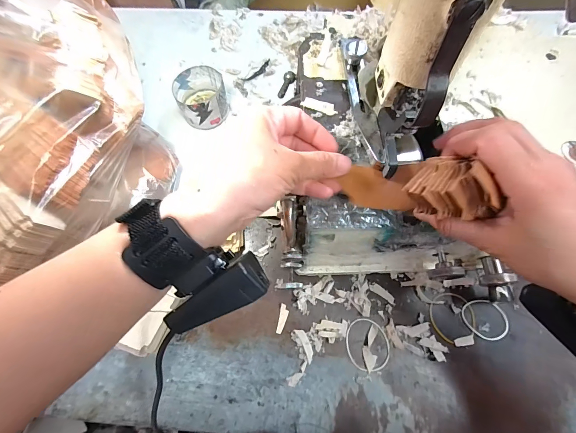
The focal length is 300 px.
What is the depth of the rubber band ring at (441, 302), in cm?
35.3
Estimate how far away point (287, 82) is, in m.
0.340
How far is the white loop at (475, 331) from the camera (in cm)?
35.3
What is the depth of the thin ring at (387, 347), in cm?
34.0
